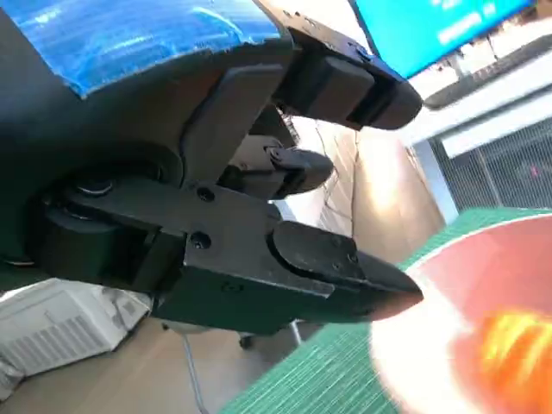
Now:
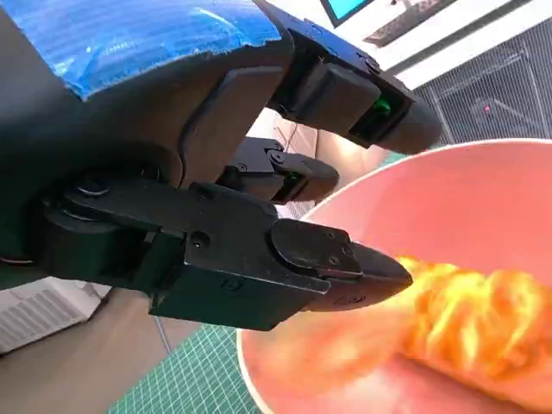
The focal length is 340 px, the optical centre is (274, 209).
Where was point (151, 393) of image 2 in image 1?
out of view
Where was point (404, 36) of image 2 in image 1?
[456, 103]
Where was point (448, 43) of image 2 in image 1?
[499, 111]
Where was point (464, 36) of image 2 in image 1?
[516, 106]
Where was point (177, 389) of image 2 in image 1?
out of view
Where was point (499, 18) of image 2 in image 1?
out of view
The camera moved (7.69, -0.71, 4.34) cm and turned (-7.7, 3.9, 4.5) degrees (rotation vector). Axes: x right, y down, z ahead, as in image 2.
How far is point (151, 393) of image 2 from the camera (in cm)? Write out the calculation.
Same point in image 1: out of view, so can't triangulate
Depth by eye ≈ 34.9 cm
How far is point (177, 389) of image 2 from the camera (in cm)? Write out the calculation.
Same point in image 1: out of view, so can't triangulate
Depth by eye ≈ 33.4 cm
